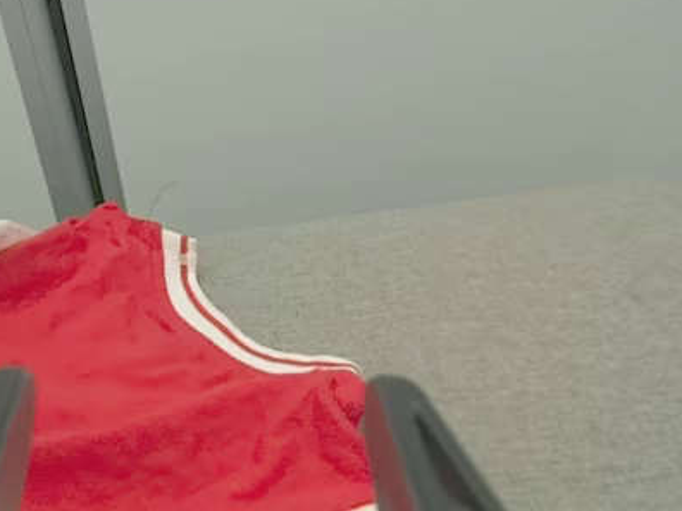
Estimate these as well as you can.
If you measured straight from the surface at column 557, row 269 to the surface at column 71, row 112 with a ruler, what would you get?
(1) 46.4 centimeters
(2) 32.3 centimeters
1
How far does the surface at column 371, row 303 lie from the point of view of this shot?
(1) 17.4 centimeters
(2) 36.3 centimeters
2
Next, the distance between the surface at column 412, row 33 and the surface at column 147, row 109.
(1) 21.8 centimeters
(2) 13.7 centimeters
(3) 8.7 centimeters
1
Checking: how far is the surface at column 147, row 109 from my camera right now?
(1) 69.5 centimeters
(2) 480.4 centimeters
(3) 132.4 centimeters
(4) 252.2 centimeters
1
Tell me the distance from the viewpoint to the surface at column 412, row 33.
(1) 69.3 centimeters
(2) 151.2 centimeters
1
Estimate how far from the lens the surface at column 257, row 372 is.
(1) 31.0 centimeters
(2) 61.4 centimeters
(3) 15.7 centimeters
1
